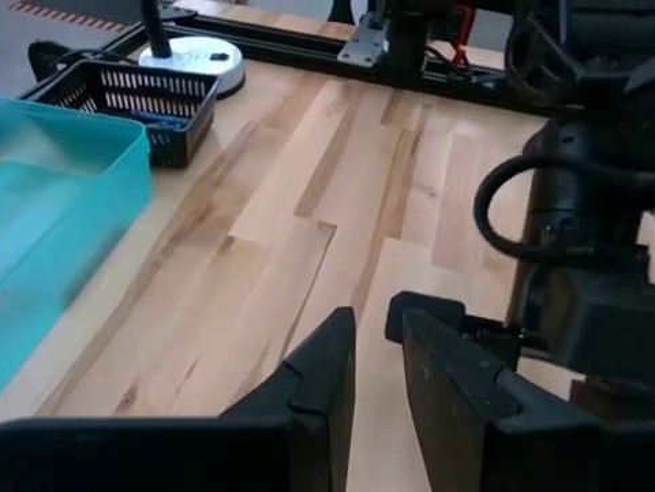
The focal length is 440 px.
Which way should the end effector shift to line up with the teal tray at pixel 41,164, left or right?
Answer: Left.
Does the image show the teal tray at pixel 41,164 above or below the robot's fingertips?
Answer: Above.
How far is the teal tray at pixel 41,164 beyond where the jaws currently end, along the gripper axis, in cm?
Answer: ~32.6 centimeters.
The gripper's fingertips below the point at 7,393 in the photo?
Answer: No.
